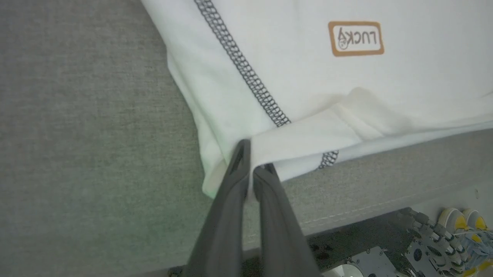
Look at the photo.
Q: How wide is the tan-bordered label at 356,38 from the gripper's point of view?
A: approximately 2.4 cm
